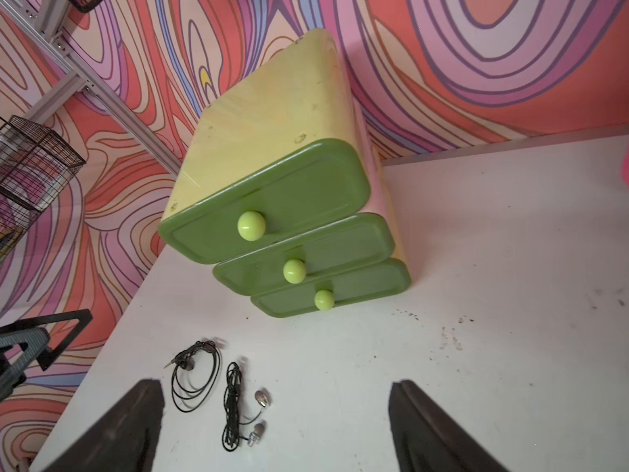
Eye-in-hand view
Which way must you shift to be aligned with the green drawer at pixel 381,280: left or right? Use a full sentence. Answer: With respect to the fingers, the green drawer at pixel 381,280 is located on the right.
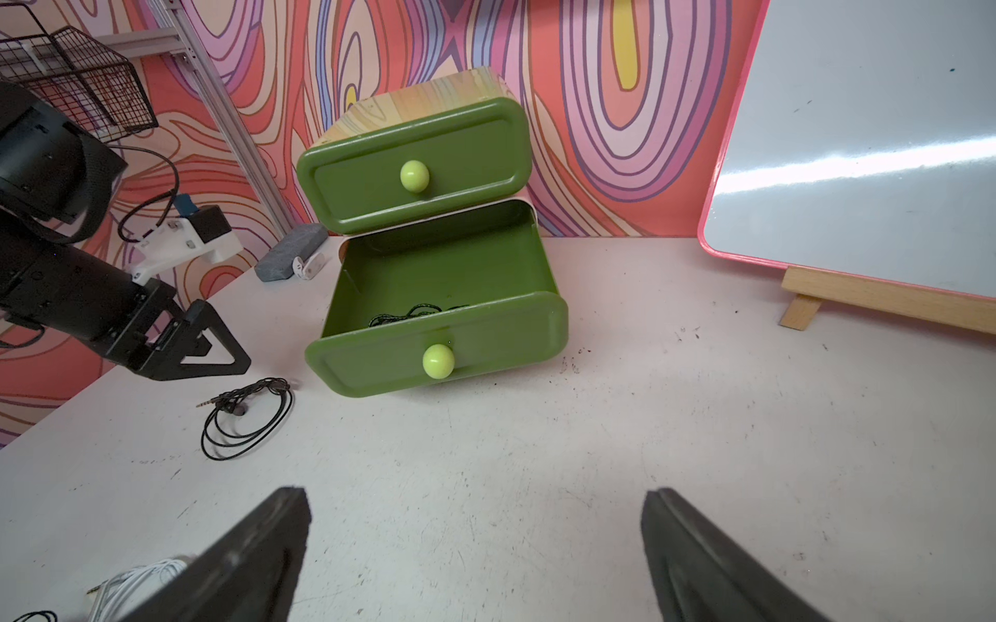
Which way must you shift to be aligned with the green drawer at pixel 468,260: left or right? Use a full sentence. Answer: With respect to the fingers, the green drawer at pixel 468,260 is located on the left.
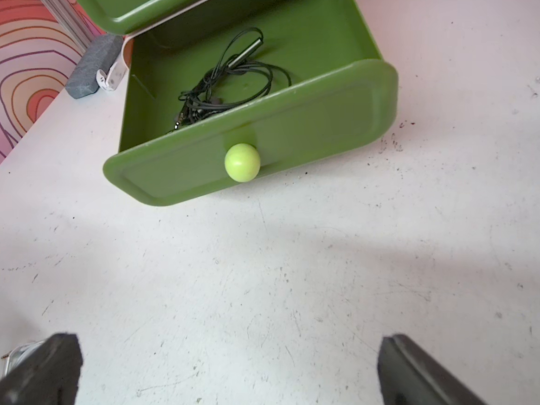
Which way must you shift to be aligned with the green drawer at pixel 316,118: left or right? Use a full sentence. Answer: With respect to the fingers, the green drawer at pixel 316,118 is located on the right.
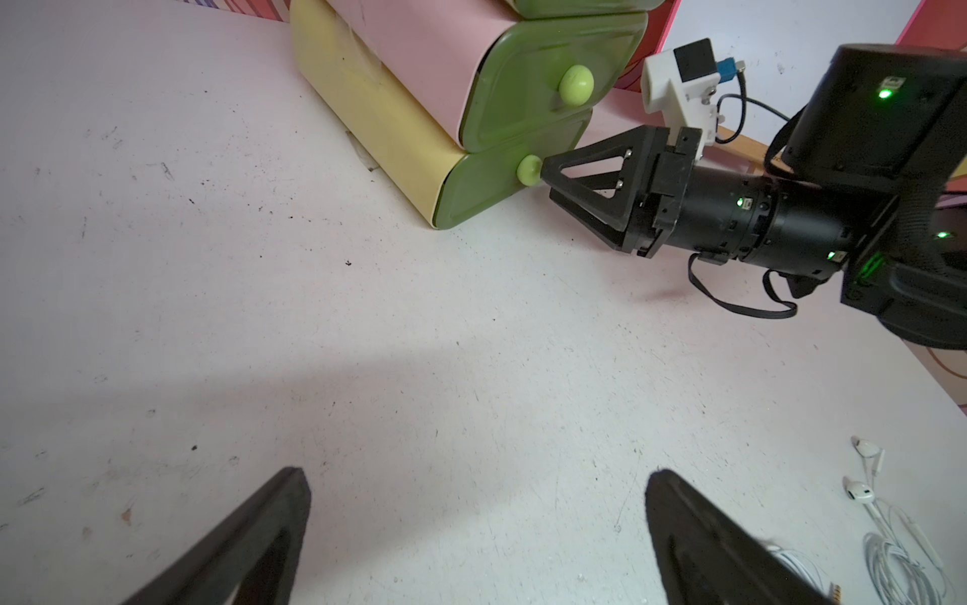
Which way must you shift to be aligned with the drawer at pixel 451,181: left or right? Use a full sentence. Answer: With respect to the fingers, the drawer at pixel 451,181 is located on the left.
